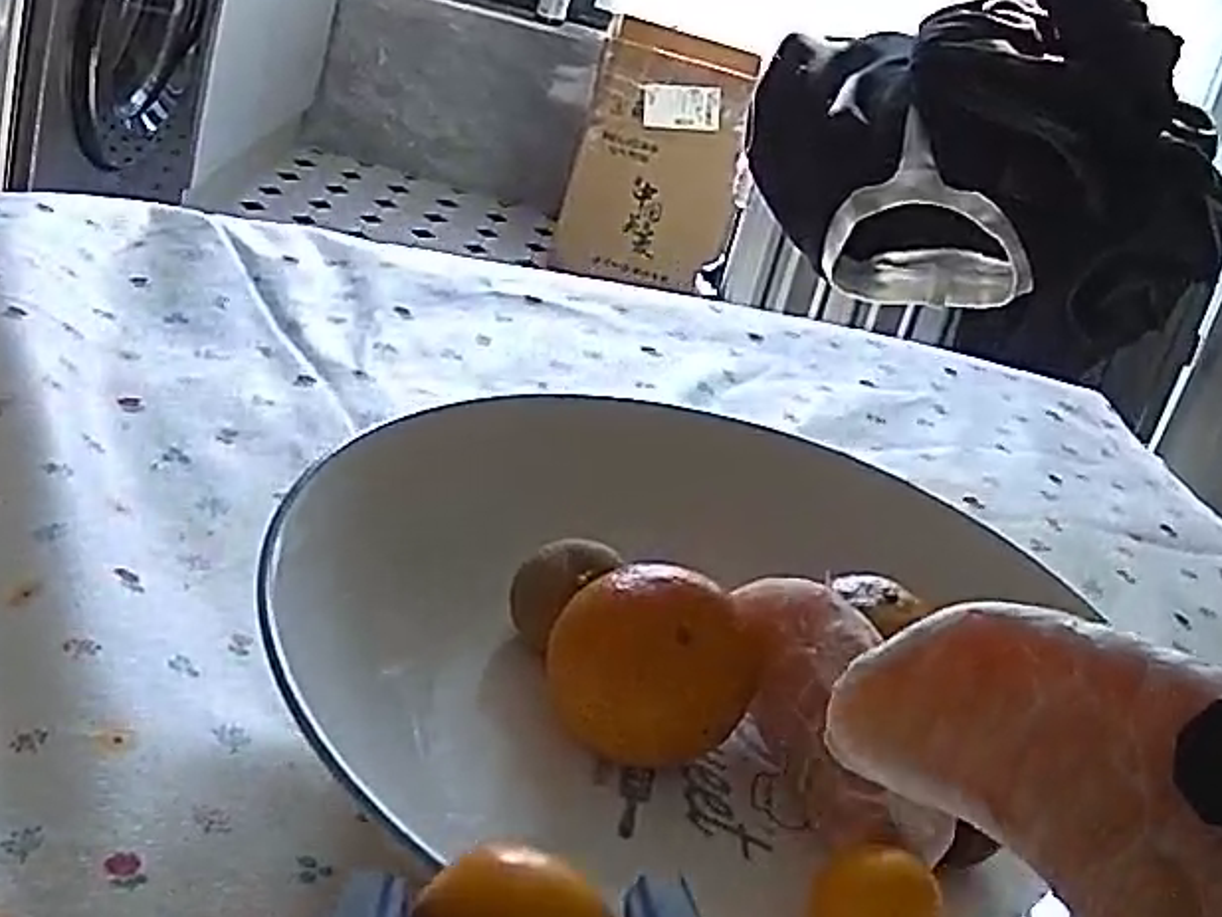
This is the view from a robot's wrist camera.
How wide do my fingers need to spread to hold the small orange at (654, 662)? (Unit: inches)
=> Best guess: 1.7 inches.
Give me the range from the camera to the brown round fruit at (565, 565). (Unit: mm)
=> Depth: 326 millimetres.
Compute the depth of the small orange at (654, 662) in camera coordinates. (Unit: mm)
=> I'd say 295 millimetres.
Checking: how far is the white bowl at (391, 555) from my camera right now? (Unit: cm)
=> Its depth is about 32.0 centimetres.
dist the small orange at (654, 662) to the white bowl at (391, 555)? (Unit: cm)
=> Straight line: 6.4 centimetres.
